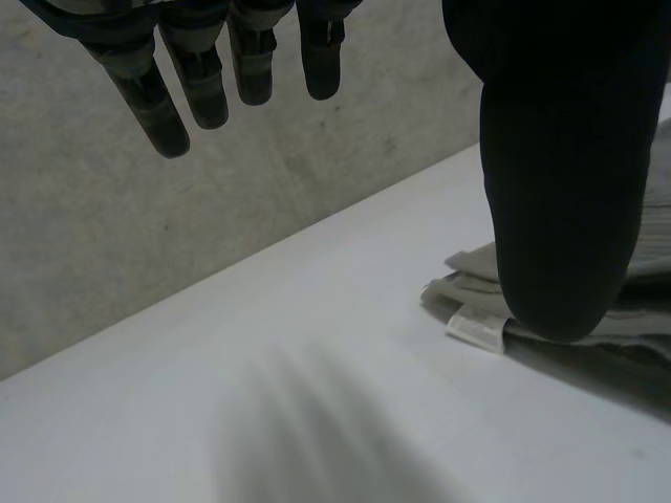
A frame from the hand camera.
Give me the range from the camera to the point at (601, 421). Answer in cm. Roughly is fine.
18cm.
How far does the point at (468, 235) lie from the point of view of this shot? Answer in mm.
432mm.
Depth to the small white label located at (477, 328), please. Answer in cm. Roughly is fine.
26cm.
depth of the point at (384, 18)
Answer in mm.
724mm.
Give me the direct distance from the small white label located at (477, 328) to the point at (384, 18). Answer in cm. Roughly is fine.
66cm.
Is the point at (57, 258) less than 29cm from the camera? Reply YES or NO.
NO.
